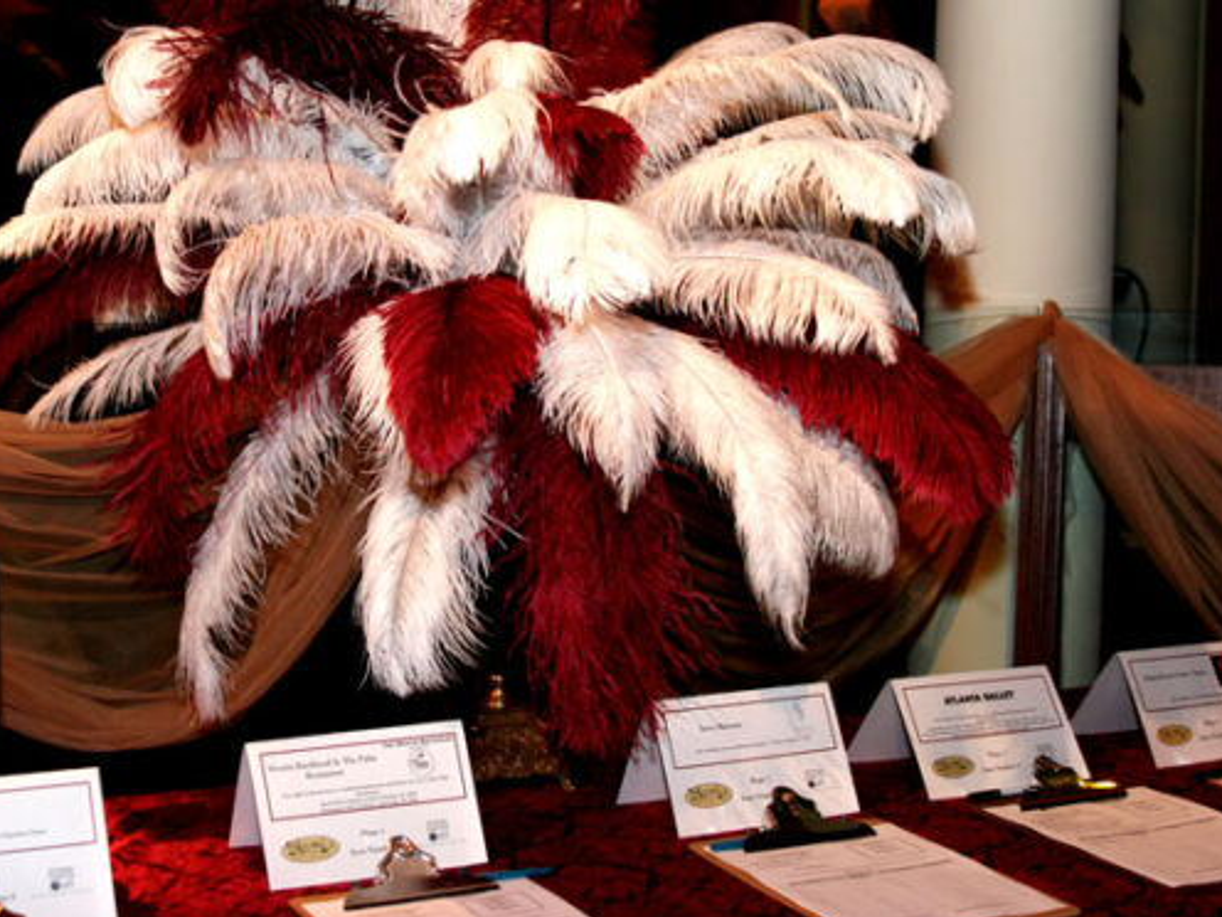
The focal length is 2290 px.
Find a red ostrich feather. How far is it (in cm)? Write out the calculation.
Location: (597, 590)
Opposite edges: (533, 400), (631, 740)
Apparent span = sqrt((631 - 533)^2 + (740 - 400)^2) = 354 px
Actual span ≈ 29.6 cm
Depth = focal length * actual span / apparent span = 2290 * 29.6 / 354 = 191.5 cm
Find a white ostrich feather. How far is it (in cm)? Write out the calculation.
Location: (171, 158)
Opposite edges: (33, 183), (383, 122)
Apparent span = sqrt((383 - 33)^2 + (183 - 122)^2) = 355 px
Actual span ≈ 32.1 cm
Depth = focal length * actual span / apparent span = 2290 * 32.1 / 355 = 207.1 cm
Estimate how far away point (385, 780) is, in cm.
188.9
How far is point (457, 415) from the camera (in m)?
1.774
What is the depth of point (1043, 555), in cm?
265.1
